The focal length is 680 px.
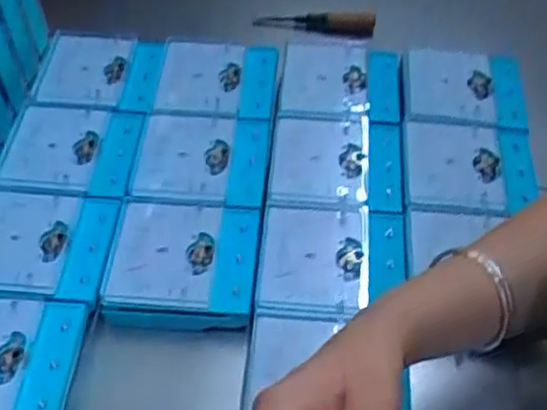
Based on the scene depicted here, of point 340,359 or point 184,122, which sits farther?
point 184,122

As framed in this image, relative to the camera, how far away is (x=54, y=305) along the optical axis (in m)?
0.504

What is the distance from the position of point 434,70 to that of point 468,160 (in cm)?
11.1

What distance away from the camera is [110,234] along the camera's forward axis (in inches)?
21.28

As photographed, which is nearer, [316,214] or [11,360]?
[11,360]

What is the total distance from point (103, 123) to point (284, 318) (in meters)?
0.254

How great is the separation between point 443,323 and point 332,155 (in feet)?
0.843

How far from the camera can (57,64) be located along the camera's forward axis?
63.9 cm

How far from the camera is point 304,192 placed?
0.564m

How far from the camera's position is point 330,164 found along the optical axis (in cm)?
58.6

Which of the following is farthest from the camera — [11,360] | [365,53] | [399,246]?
[365,53]

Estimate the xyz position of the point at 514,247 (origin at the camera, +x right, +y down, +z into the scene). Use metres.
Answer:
(0.140, 0.025, 0.393)

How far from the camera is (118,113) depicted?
621 millimetres

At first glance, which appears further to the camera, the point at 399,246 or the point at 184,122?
the point at 184,122

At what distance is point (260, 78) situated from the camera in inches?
25.11

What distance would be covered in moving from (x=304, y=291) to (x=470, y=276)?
15.8 centimetres

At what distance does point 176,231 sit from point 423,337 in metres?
0.248

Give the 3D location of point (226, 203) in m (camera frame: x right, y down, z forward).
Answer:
(-0.039, -0.001, 0.557)

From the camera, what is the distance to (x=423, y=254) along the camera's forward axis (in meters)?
0.539

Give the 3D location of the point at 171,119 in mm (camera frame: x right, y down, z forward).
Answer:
(-92, -77, 608)

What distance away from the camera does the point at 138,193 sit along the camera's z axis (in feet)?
1.833

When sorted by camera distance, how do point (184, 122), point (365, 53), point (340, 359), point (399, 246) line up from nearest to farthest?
point (340, 359) → point (399, 246) → point (184, 122) → point (365, 53)

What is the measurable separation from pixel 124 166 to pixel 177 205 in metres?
0.060
